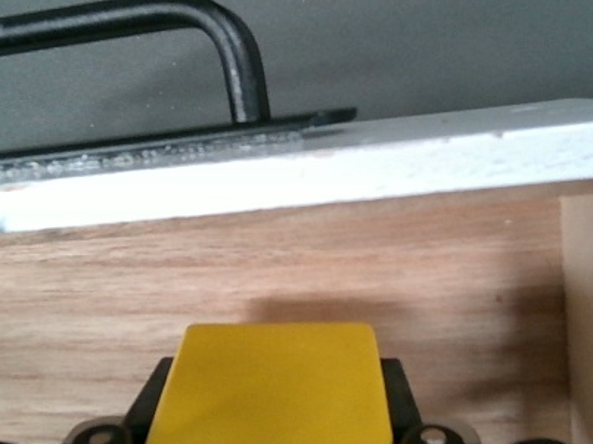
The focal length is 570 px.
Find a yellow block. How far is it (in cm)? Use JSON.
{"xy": [270, 443], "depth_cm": 11.0}
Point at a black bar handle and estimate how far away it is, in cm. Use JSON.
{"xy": [157, 11], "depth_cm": 12.3}
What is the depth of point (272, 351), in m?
0.134
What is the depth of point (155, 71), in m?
0.274
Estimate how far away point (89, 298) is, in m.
0.171
